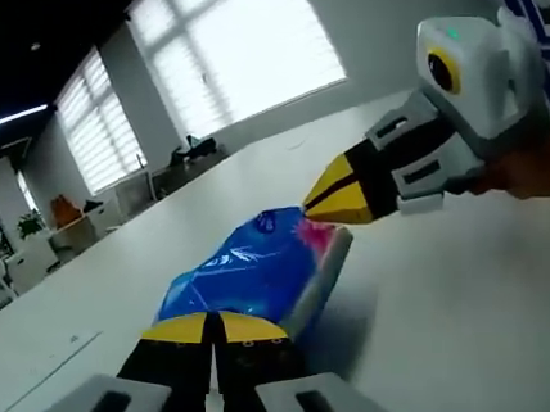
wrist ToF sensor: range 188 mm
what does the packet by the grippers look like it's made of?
It looks like shiny, crinkly plastic film.
How far would I have to move to get from the blue plastic package located at (251, 272) to the surface at (156, 149) in a straight line? Roughly is fine.
~3.2 m.
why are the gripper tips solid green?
They aren't green, the tips are yellow and black.
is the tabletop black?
No, it's white.
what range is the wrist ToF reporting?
The wrist ToF is reporting 188 mm.
